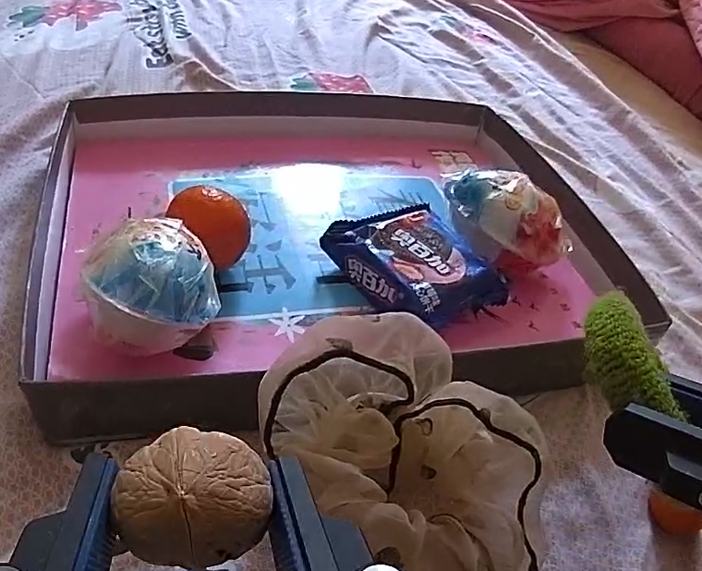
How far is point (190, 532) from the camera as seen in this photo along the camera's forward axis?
0.300ft

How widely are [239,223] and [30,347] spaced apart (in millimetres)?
110

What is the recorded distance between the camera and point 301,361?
6.32 inches

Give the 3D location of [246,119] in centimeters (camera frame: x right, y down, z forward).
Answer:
(-6.6, -11.1, 36.5)

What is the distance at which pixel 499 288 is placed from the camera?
10.73 inches

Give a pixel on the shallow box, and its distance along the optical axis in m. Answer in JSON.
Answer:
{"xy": [115, 407], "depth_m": 0.182}

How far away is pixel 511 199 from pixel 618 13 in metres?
0.70

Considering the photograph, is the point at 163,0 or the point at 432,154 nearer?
the point at 432,154

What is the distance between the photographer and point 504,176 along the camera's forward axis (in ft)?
0.96

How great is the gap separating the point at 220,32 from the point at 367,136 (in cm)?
21.2

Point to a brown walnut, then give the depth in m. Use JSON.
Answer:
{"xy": [191, 500], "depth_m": 0.092}

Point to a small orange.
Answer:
(679, 514)

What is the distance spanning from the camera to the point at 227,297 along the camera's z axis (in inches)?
10.12

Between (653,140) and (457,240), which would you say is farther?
(653,140)

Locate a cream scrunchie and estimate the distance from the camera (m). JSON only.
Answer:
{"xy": [402, 458], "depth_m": 0.183}

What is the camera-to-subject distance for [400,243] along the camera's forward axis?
27.1 centimetres

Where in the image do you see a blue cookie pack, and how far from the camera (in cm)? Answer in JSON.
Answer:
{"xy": [411, 264], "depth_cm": 26.1}

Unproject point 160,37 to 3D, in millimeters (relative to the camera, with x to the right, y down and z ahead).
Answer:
(-162, -231, 466)

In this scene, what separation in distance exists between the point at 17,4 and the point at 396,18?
1.401 feet

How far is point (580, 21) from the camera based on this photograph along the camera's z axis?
2.609 ft

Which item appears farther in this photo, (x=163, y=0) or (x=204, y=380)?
(x=163, y=0)

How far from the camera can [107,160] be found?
31.8cm
